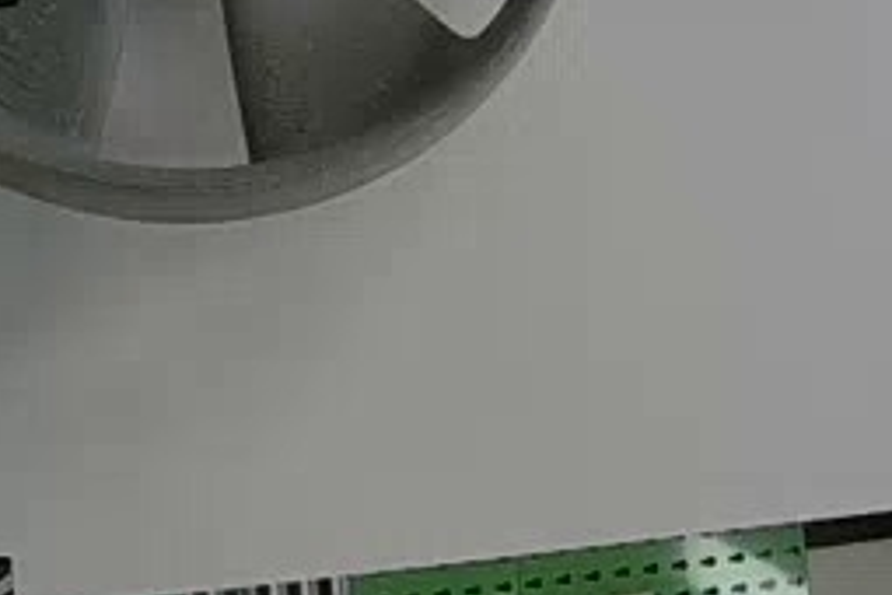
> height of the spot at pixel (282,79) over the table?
3.1 inches
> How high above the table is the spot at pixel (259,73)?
3.1 inches
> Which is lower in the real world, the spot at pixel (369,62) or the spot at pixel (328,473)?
the spot at pixel (328,473)
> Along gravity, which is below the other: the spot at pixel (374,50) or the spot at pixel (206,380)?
the spot at pixel (206,380)
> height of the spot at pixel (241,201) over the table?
4.0 inches
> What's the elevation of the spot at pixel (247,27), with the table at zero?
3.2 inches
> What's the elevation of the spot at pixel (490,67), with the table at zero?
3.6 inches
